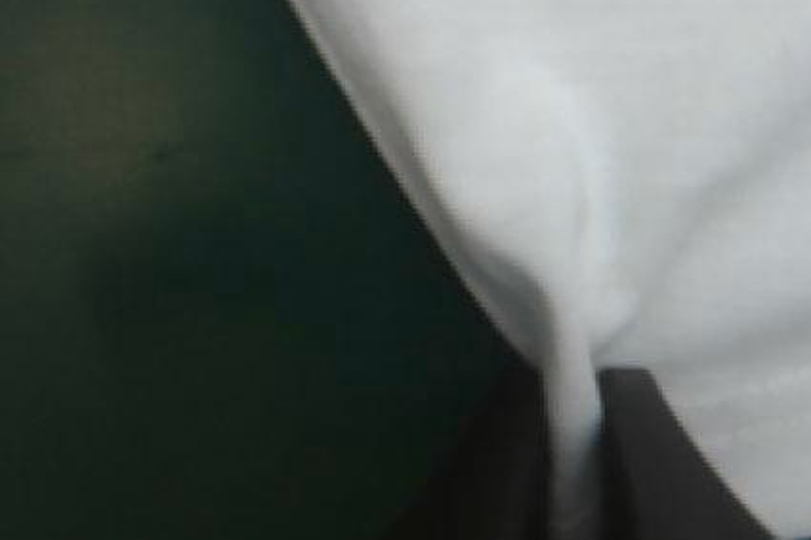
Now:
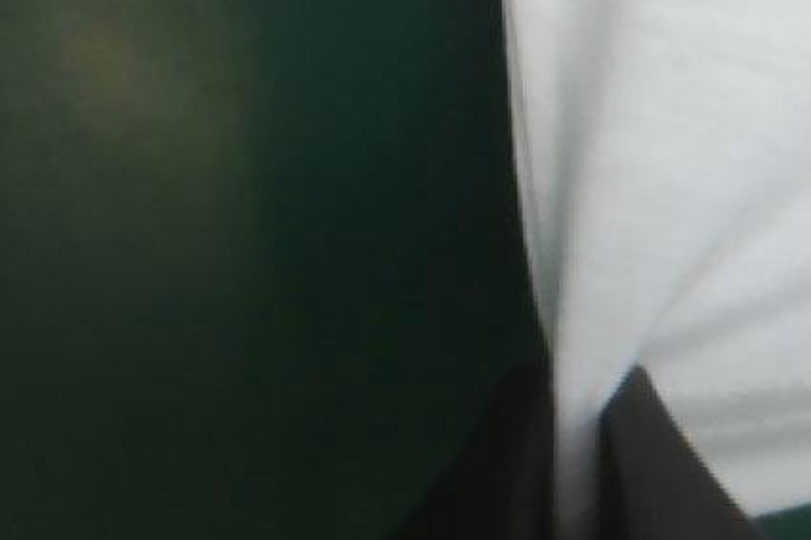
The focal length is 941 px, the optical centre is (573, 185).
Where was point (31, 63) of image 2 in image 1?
out of view
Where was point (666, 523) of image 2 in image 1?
on the gripper
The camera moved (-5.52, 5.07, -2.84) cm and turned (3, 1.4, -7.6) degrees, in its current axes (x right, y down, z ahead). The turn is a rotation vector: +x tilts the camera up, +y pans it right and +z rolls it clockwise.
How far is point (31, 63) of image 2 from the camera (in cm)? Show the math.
Same point in image 1: out of view, so can't triangulate
Depth by eye ≈ 13.2 cm
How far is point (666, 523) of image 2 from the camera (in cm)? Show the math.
Same point in image 1: it moves with the camera, so can't triangulate
Depth by eye ≈ 8.1 cm
